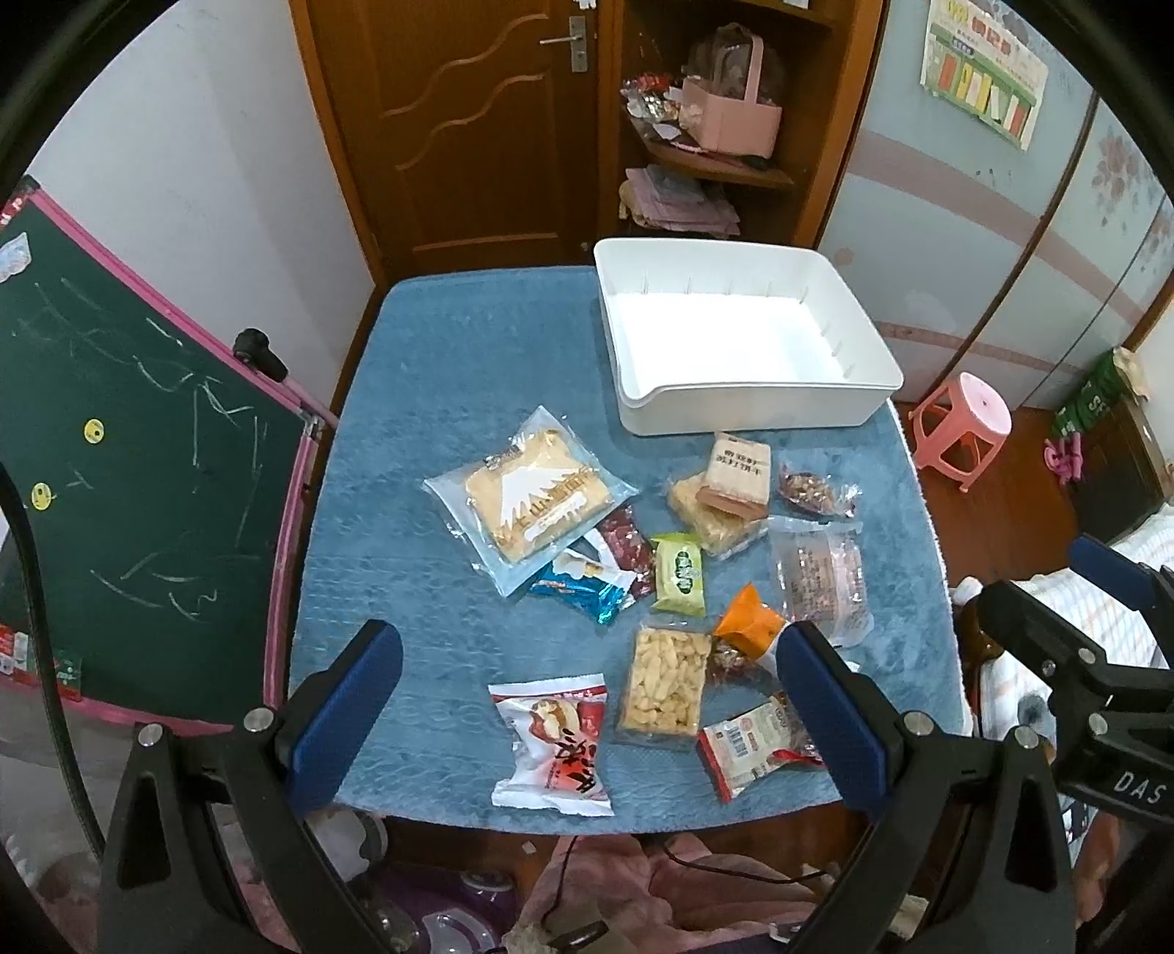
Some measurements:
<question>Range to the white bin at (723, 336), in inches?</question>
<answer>approx. 19.8 inches</answer>
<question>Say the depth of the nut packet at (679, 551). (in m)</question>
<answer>approx. 0.371 metres</answer>
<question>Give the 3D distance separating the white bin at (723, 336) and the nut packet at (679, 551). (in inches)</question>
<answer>approx. 11.3 inches</answer>
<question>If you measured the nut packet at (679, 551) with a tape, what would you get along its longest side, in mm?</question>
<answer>approx. 67 millimetres</answer>
